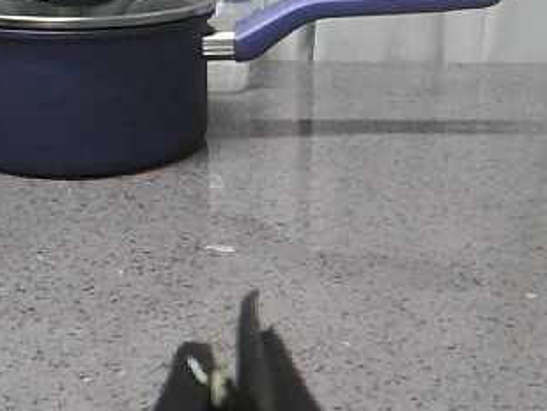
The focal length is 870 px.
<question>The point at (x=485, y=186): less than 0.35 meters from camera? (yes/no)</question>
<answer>No</answer>
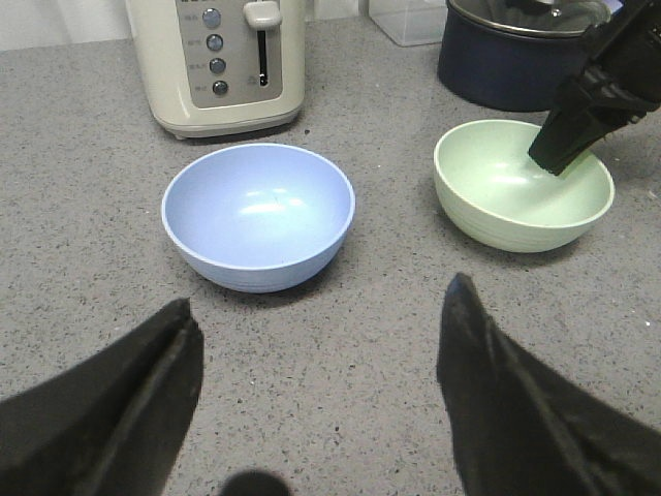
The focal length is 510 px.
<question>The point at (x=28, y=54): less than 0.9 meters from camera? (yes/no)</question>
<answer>Yes</answer>
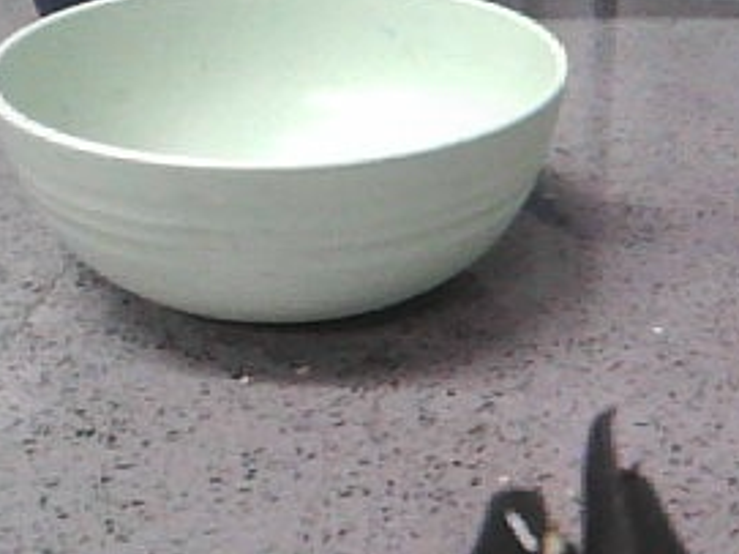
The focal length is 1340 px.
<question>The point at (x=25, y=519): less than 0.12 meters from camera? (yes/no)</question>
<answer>No</answer>
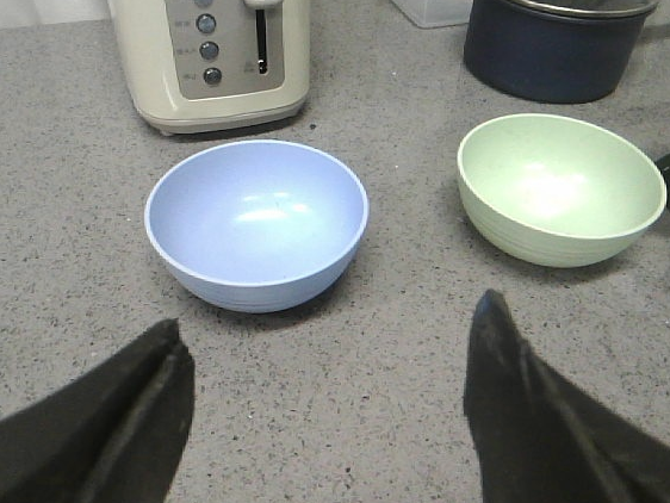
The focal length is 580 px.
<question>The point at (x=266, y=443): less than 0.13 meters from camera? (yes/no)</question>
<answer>No</answer>
